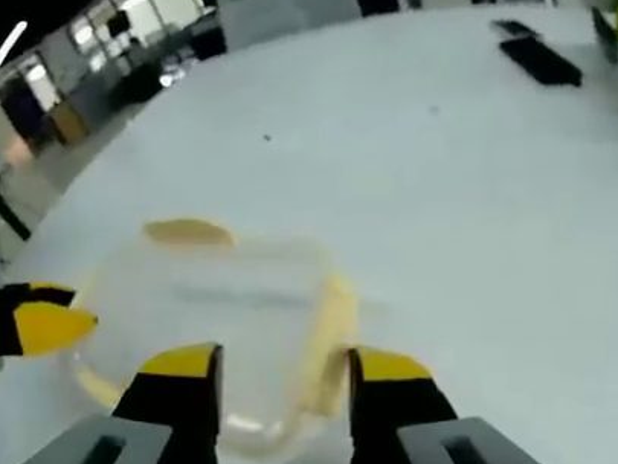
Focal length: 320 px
Question: please estimate depth for the container at (x=222, y=309)
In cm, please. Format: JSON
Answer: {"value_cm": 22.8}

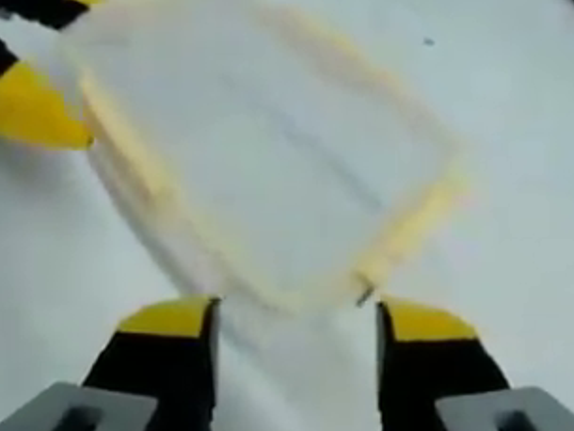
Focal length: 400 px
Question: please estimate depth for point (x=552, y=213)
In cm, please. Format: JSON
Answer: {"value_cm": 23.1}

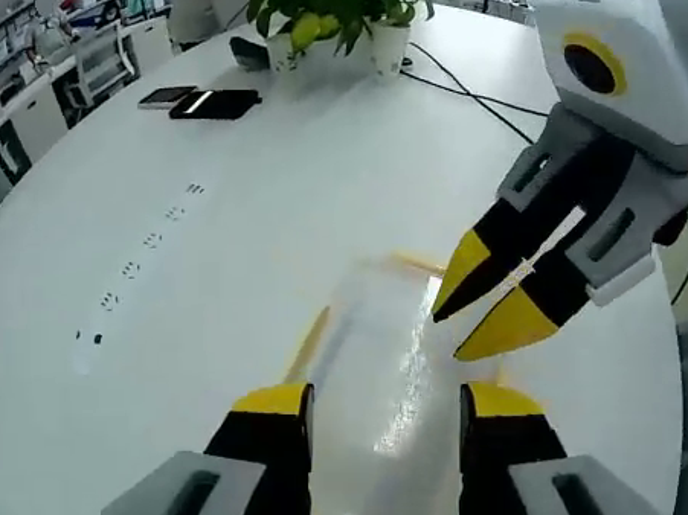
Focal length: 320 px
Question: please estimate depth for the container at (x=386, y=409)
In cm, please. Format: JSON
Answer: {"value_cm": 21.4}

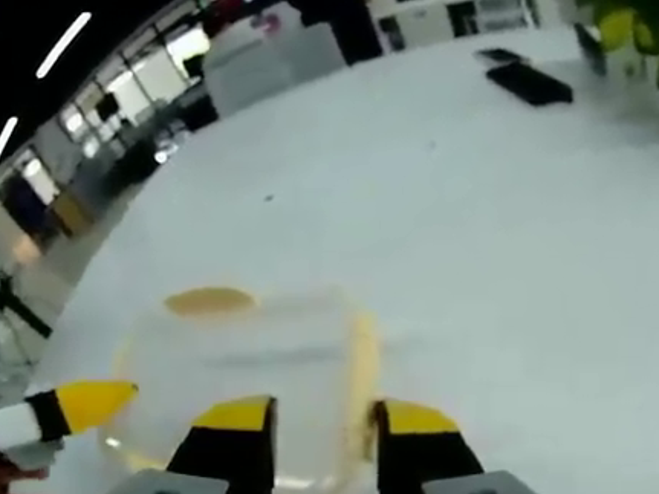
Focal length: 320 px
Question: please estimate depth for point (x=54, y=289)
In cm, please. Format: JSON
Answer: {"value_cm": 258.1}

